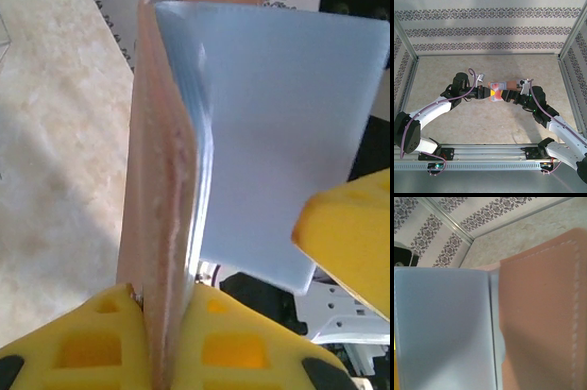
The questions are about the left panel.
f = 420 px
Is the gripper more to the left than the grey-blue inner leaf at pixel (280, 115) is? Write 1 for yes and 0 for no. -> 1
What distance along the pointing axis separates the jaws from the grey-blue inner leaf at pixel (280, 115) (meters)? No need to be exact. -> 0.05 m
